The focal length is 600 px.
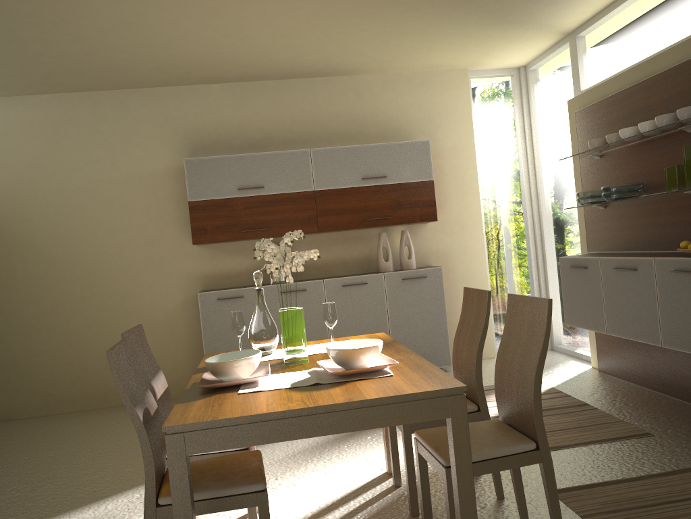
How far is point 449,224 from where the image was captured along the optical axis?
6128mm

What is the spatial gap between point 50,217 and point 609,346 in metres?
5.13

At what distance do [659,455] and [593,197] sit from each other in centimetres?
201

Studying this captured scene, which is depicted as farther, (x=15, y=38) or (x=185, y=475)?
(x=15, y=38)

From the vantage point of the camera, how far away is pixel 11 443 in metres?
4.79

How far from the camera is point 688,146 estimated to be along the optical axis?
3554 millimetres

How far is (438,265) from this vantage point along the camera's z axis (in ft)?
20.1

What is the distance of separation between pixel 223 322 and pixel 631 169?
3634mm

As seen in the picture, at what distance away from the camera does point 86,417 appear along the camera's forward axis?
5395mm

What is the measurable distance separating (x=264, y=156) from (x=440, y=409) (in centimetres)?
396

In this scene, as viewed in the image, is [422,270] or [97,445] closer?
[97,445]

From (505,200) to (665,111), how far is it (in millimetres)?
2374

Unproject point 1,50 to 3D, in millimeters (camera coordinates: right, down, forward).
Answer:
(-2542, -1544, 4425)

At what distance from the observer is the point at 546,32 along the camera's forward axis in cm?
527

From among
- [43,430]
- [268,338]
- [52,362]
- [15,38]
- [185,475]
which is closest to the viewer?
[185,475]

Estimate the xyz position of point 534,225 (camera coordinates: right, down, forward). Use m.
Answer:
(2.00, -0.36, 6.34)

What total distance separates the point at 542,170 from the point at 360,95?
2025mm

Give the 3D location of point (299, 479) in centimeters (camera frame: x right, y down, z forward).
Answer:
(-26, 126, 343)

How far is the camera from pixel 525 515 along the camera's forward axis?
265 centimetres

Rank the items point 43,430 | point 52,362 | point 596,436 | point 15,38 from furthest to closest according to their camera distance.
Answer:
point 52,362
point 43,430
point 15,38
point 596,436

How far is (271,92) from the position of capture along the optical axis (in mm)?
5875

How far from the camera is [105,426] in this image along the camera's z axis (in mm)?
5023
